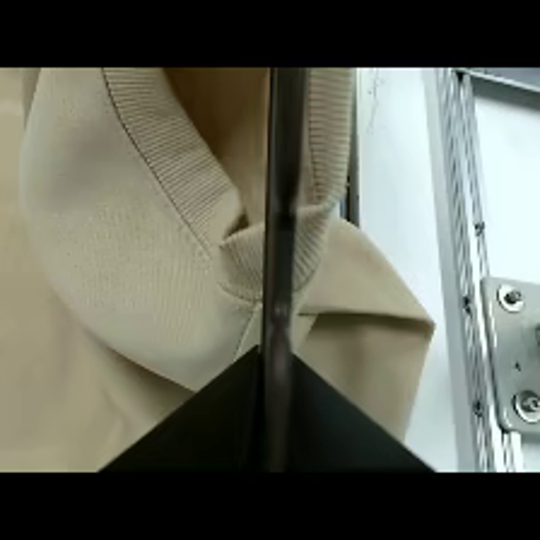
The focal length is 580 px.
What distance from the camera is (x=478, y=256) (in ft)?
1.281

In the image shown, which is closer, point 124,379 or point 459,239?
point 124,379

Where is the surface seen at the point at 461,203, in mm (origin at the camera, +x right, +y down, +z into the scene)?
(148, -53, 409)

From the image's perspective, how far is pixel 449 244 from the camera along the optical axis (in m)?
0.401

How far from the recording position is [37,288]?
0.312 metres

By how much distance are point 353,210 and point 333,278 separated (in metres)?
0.071

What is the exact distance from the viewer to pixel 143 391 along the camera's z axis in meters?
0.278

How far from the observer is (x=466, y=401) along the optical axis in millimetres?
355

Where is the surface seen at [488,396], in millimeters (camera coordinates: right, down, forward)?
(141, 71, 346)

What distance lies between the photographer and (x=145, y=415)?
0.274 m

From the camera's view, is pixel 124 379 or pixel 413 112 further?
pixel 413 112

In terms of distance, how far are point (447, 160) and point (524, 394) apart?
0.179 meters

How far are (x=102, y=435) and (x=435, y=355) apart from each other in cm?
20.6

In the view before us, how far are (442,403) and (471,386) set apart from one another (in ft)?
0.075

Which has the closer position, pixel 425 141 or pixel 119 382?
pixel 119 382

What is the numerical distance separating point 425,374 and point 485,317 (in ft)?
0.180

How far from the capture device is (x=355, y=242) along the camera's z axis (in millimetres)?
358

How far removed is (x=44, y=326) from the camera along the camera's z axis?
1.000 ft

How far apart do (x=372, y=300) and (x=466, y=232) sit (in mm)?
105

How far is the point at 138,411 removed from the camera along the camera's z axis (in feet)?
0.906

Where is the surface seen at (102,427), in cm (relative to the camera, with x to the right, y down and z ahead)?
(-7.4, 7.4, 28.6)
